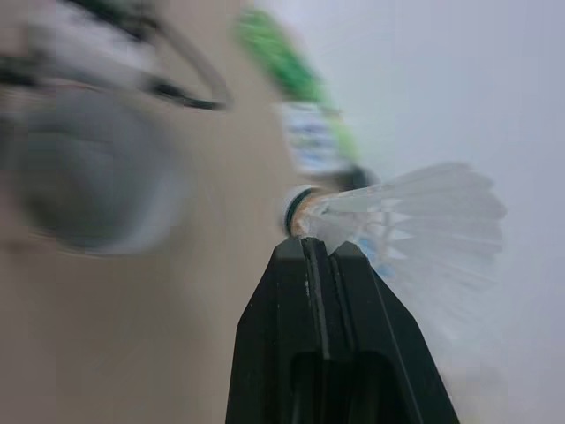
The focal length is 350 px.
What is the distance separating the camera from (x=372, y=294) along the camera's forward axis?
6.7cm

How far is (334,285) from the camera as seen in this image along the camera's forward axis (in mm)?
69

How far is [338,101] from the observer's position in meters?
0.730

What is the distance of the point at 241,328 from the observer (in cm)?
6.4

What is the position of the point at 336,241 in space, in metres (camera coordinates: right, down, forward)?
(0.014, 0.007, 0.088)

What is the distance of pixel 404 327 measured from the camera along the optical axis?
0.205 feet

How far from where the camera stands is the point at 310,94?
0.640 meters

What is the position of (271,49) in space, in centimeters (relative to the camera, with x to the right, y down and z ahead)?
(-1.9, -28.9, 60.8)

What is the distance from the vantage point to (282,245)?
0.083 metres

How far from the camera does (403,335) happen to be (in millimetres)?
61

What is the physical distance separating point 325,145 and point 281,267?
1.795 ft

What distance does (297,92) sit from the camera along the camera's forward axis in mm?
638

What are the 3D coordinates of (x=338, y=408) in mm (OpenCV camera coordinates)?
(10, 35, 61)

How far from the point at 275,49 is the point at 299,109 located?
0.371 feet
